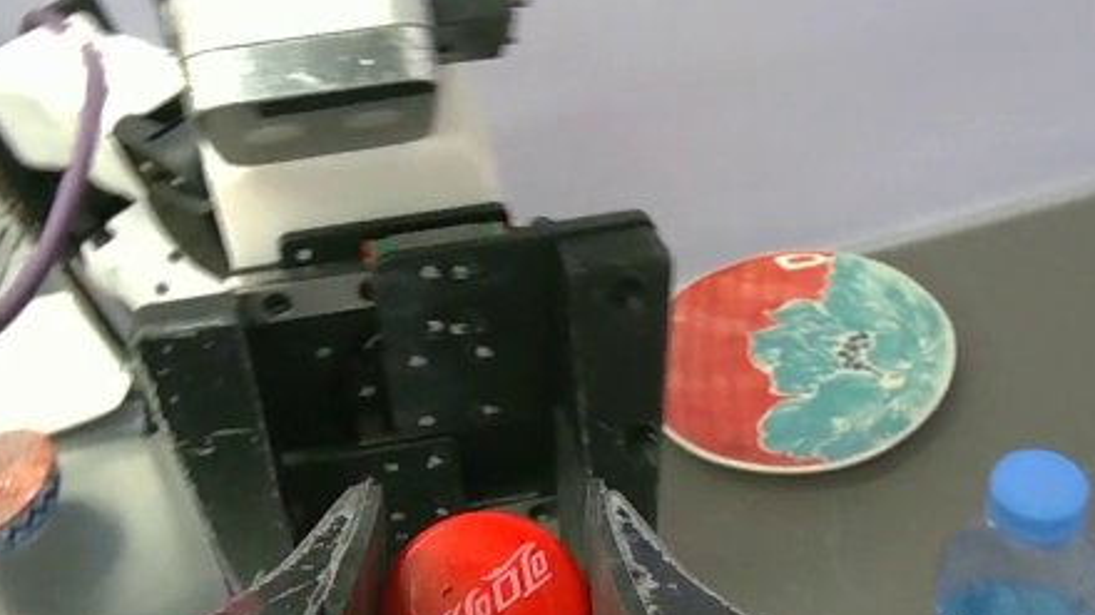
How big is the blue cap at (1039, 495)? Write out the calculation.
Physical size ≈ 3.5 cm
Endpoints: (1039, 451), (1039, 546)
Size in the image = 546 − 451 = 95 px
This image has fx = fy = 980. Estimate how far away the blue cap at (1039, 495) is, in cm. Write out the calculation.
Depth = focal length × physical size ÷ size in the image = 980 × 3.5 ÷ 95 = 36.1 cm
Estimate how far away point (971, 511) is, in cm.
59.5
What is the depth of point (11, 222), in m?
1.213
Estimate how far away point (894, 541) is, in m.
0.596
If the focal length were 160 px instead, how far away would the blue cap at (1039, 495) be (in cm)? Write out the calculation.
Depth = focal length × physical size ÷ size in the image = 160 × 3.5 ÷ 95 = 5.9 cm
